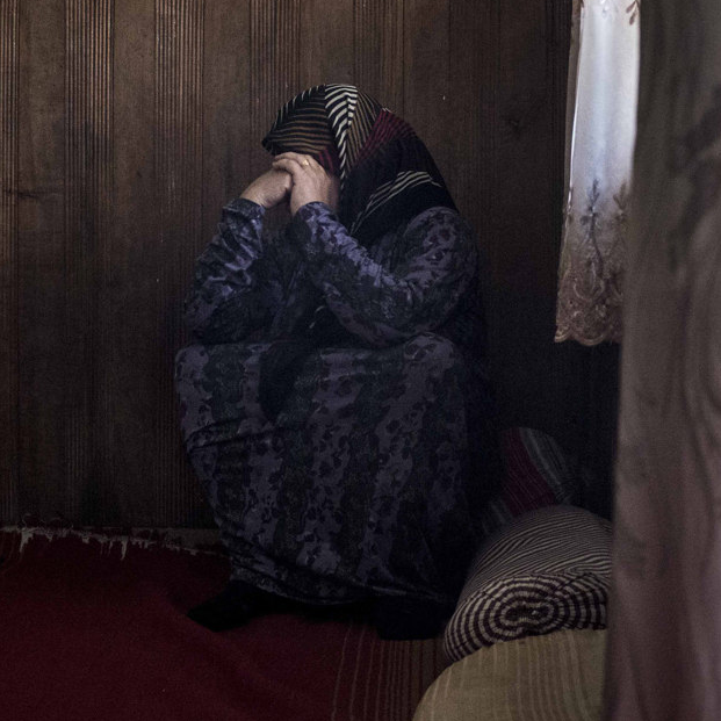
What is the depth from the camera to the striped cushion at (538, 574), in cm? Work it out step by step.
Edges: (447, 622), (607, 621)
True size across the line of sight: about 25.4 cm
Size in the image = sqrt((607 - 447)^2 + (622 - 621)^2) = 160 px
Focal length: about 1000 px
Distance = focal length * true size / size in the image = 1000 * 25.4 / 160 = 158.8 cm
